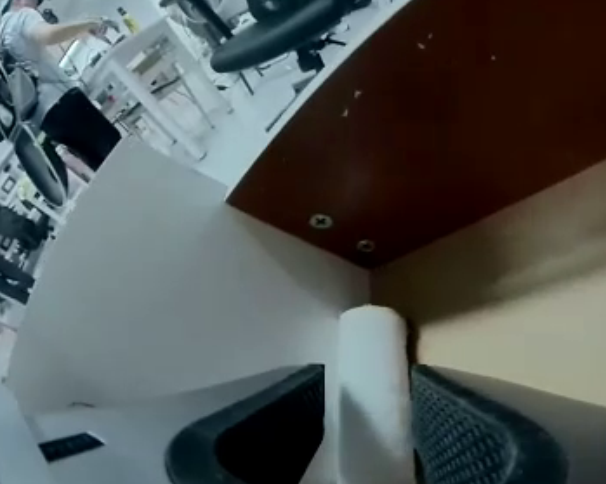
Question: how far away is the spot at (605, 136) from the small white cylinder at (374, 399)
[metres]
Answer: Estimated: 0.148 metres.

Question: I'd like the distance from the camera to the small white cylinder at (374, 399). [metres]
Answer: Looks like 0.104 metres.

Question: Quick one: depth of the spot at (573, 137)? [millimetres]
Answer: About 60 millimetres.

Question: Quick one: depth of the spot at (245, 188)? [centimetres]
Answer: Looks like 11.7 centimetres.

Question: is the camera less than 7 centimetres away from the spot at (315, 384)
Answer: No

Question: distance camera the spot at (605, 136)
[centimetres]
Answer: Looks like 5.3 centimetres.

